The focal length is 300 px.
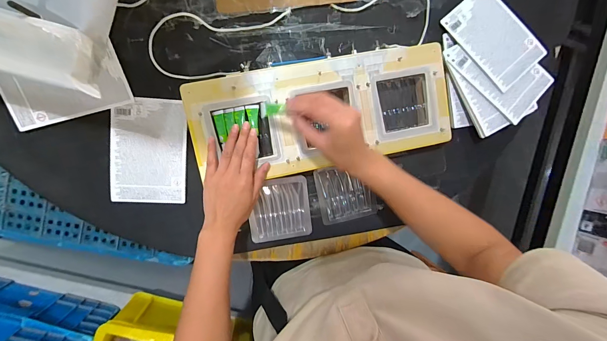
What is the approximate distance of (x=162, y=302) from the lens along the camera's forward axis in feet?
2.245

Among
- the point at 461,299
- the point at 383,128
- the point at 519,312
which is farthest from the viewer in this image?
the point at 383,128

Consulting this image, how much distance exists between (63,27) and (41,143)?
9.60 inches

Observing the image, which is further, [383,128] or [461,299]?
[383,128]

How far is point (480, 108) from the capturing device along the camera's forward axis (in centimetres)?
52.5

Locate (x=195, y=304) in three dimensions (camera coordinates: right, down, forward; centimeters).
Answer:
(-14.2, 17.7, 39.1)

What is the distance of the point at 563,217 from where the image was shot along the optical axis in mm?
611

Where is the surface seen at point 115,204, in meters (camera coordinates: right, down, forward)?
(-0.304, 0.055, 0.481)

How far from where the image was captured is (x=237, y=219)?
442 mm

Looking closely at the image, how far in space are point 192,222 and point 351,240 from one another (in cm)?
28.8

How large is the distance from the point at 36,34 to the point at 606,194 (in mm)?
899

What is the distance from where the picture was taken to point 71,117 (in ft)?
1.507

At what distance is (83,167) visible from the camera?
1.552 feet

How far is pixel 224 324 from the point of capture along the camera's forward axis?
401 millimetres

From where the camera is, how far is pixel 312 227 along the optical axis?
1.698 ft

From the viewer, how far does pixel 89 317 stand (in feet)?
2.044

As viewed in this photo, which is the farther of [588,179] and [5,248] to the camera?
[5,248]

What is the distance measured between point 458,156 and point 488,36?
0.213 metres

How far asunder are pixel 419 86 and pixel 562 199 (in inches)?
16.03

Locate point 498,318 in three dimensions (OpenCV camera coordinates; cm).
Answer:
(15.2, 11.5, 23.1)

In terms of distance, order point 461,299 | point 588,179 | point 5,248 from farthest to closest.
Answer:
point 5,248
point 588,179
point 461,299

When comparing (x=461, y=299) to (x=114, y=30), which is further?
(x=114, y=30)

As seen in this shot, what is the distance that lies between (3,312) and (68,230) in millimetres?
256
